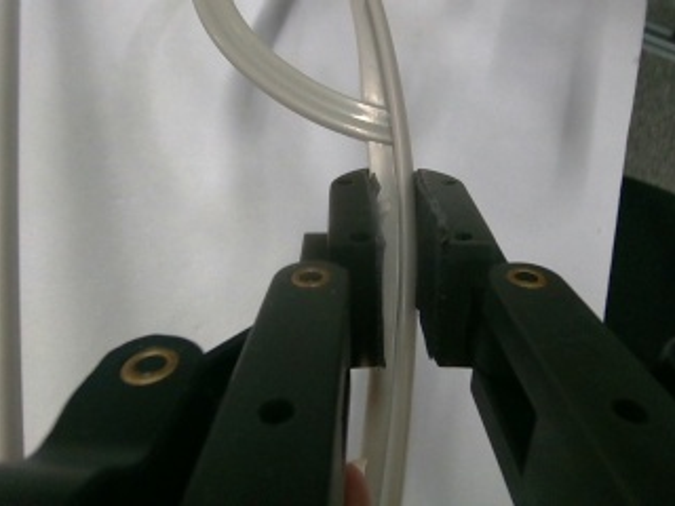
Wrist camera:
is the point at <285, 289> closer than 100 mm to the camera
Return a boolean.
True
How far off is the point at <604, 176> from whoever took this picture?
172 mm.
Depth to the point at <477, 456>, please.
137 mm.
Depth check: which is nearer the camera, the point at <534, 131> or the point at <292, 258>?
The point at <292, 258>.
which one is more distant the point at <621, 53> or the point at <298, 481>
The point at <621, 53>.
